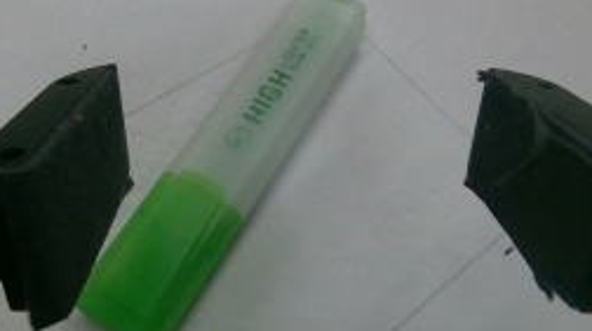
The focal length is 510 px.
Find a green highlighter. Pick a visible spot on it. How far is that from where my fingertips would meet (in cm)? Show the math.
Where the fingertips would meet: at (288, 126), depth ≈ 10.8 cm
Green highlighter: at (156, 266), depth ≈ 12.1 cm
Ahead = object depth − fingertip depth = 12.1 − 10.8 = 1.3 cm
Right of the fingertips ≈ -3.1 cm
Down from the fingertips ≈ 3.3 cm
Straight-line distance = √(ahead² + right² + down²) = √(1.3² + (-3.1)² + 3.3²) = 4.7 cm
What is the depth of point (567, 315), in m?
0.131
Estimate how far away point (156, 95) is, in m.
0.158
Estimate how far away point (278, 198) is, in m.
0.143
